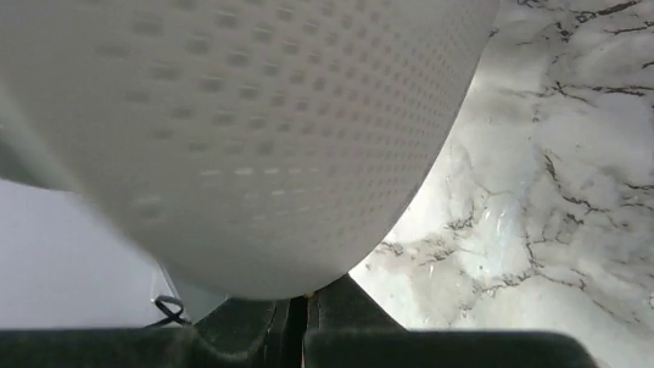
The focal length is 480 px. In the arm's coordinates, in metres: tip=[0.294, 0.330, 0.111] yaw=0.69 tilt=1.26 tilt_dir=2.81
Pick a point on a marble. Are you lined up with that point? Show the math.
Marble: at (559, 217)
Where the gripper would land, going straight down: (508, 238)
Offset right in the picture ≈ 0.023 m
Offset up in the picture ≈ 0.008 m
Picture right, in the arm's axes = (cos(yaw), sin(yaw)) = (cos(0.69), sin(0.69)) = (0.771, 0.637)
Picture up, in the arm's axes = (-sin(yaw), cos(yaw)) = (-0.637, 0.771)
Move = offset right × picture right + offset up × picture up = 0.023 × (0.771, 0.637) + 0.008 × (-0.637, 0.771) = (0.013, 0.021) m
New position = tip + move = (0.294, 0.330) + (0.013, 0.021) = (0.307, 0.351) m
Length of the move = √(0.013² + 0.021²) = 0.025 m
Lined up (within 0.02 m)? 0.025 ≥ 0.02, so no
